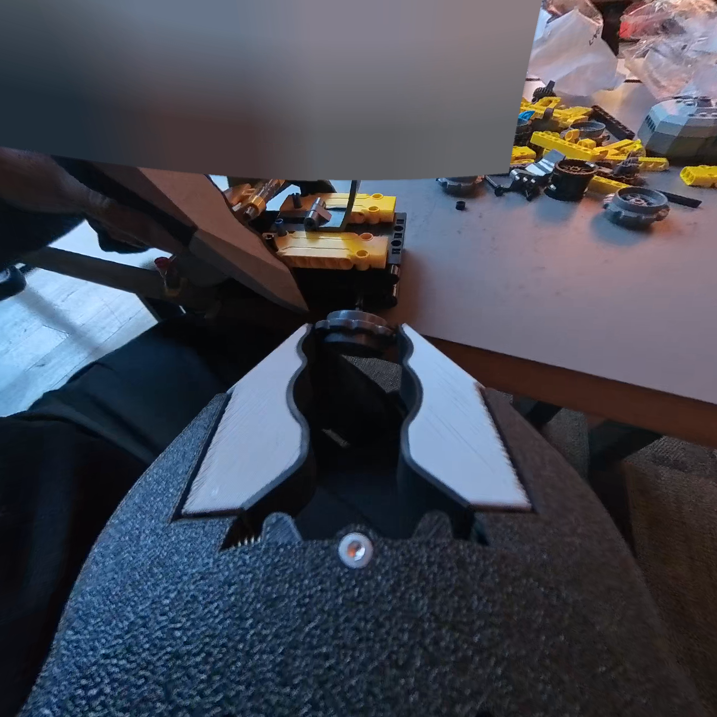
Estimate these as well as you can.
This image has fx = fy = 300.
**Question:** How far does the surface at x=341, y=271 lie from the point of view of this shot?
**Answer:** Depth: 16 cm.

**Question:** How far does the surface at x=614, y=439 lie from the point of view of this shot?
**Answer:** Depth: 72 cm.

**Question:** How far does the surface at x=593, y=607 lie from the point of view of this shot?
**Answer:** Depth: 5 cm.

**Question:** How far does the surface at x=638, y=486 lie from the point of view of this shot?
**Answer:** Depth: 73 cm.

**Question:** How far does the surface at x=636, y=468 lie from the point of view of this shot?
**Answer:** Depth: 75 cm.

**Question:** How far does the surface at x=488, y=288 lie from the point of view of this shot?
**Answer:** Depth: 18 cm.

